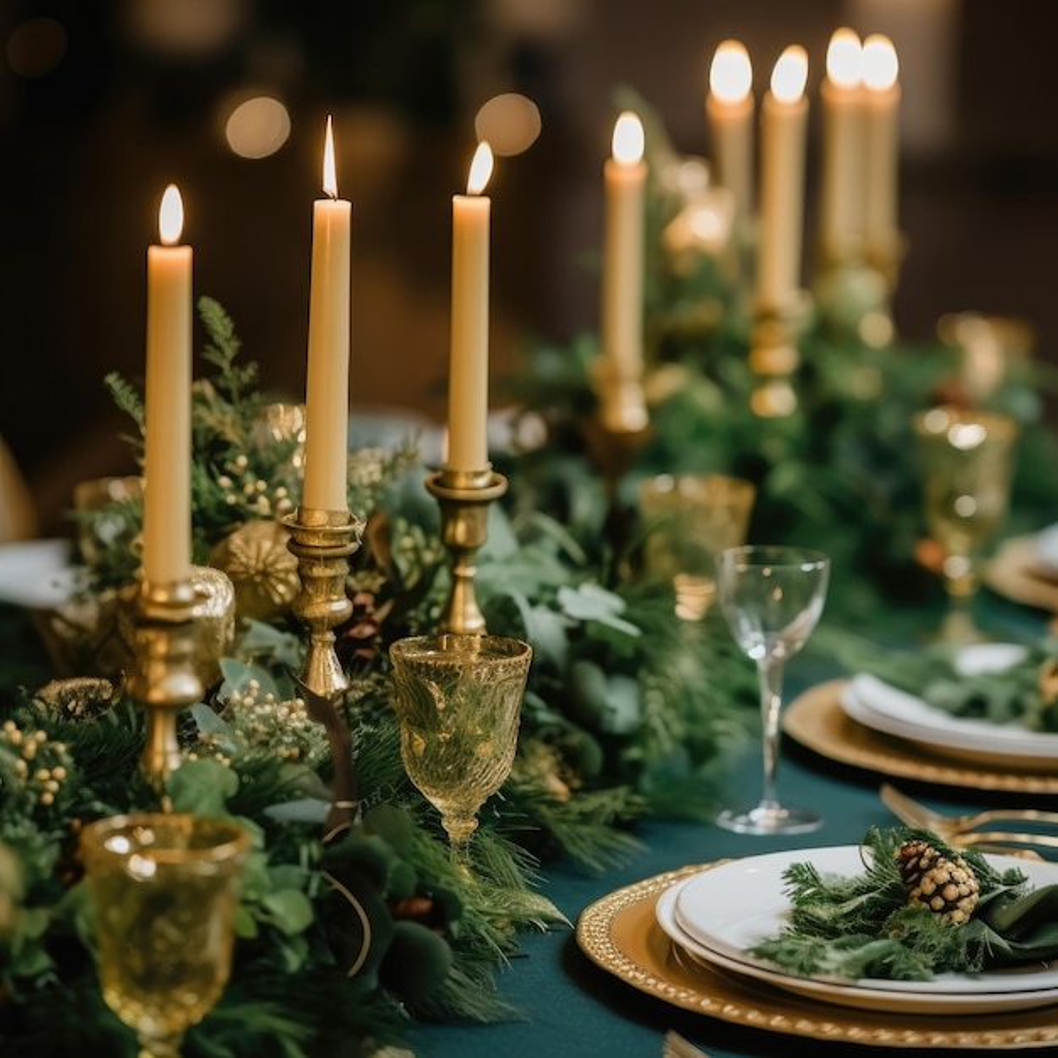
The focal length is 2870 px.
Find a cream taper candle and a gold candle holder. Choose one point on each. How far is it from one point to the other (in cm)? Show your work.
Cream taper candle: pixel (169, 401), depth ≈ 145.4 cm
Gold candle holder: pixel (164, 668), depth ≈ 147.3 cm
Difference across the image ≈ 13.6 cm
Depth difference = 147.3 - 145.4 = 1.9 cm
Total distance = sqrt(difference across the image^2 + depth difference^2) = sqrt(13.6^2 + 1.9^2) = 13.7 cm
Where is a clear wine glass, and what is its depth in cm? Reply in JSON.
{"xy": [771, 639], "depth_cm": 191.2}
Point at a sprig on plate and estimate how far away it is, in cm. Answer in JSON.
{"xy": [906, 927], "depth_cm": 153.3}
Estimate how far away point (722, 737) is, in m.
1.991
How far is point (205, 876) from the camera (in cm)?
133.9
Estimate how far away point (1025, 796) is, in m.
1.967
